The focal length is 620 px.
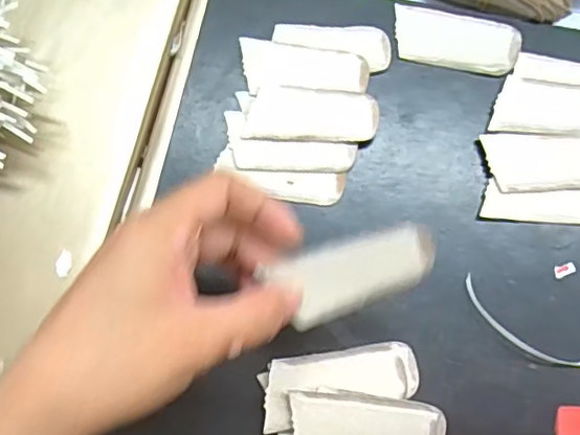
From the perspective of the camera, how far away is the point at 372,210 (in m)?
0.34

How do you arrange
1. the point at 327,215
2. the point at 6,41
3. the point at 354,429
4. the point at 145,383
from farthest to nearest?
the point at 6,41
the point at 327,215
the point at 354,429
the point at 145,383

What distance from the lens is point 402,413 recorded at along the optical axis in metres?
0.30

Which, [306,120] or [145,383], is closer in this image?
[145,383]

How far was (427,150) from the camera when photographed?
0.34 meters

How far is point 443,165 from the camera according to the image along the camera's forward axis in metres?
0.34

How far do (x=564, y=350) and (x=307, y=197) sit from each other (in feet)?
0.51

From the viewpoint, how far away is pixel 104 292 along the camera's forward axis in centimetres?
21.9

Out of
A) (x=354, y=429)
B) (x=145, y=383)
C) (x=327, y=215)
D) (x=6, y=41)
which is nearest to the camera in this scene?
(x=145, y=383)

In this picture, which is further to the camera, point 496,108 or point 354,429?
point 496,108

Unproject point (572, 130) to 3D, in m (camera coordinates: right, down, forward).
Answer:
(0.155, -0.048, 0.339)

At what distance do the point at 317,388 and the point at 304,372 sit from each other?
10 millimetres

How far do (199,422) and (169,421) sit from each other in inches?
0.61

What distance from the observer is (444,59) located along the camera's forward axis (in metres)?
0.35

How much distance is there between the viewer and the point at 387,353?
0.31 metres

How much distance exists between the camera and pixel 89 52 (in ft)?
1.24

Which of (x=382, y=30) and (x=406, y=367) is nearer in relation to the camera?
(x=406, y=367)

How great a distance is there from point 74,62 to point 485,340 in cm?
28.7

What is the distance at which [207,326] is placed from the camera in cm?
22.7

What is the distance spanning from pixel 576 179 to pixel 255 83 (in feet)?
0.60

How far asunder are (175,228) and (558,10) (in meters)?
0.26

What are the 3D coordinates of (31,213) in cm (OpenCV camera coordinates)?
(-14.9, -0.2, 35.5)

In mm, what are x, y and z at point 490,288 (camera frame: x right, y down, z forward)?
(106, 37, 325)
